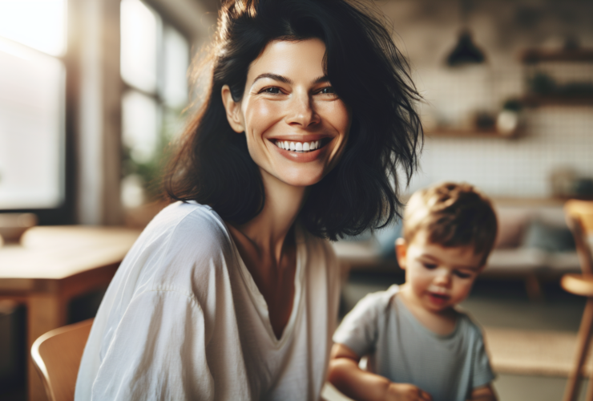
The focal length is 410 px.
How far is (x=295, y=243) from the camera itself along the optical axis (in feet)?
3.32

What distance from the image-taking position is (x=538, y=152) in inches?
223

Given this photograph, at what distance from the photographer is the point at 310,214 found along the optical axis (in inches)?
38.3

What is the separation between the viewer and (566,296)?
432 centimetres

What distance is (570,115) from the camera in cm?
556

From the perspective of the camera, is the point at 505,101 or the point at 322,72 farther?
the point at 505,101

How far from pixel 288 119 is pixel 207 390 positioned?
0.46 metres

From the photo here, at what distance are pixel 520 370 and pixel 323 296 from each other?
86.4 inches

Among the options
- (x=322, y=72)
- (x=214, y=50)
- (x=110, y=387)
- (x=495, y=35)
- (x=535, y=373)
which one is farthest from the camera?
(x=495, y=35)

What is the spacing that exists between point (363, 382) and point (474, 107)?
18.6ft

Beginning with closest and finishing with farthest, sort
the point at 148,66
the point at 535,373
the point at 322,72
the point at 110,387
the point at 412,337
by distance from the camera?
the point at 110,387
the point at 322,72
the point at 412,337
the point at 535,373
the point at 148,66

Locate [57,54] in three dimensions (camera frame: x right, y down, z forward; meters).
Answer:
(-1.84, -1.12, 3.15)

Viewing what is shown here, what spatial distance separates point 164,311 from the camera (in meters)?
0.58

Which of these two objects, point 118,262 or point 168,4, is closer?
point 118,262

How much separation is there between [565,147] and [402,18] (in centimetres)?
289

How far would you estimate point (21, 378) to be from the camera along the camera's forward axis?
2.05 meters

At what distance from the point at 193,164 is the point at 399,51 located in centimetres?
47

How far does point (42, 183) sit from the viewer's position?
123 inches

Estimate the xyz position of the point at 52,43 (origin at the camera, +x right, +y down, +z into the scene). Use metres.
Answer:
(-1.86, -1.19, 3.11)

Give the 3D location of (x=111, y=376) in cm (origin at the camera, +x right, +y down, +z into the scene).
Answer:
(-26, 24, 57)

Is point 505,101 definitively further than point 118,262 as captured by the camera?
Yes

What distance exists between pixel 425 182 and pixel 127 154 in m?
3.94

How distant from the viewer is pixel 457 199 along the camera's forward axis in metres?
1.02
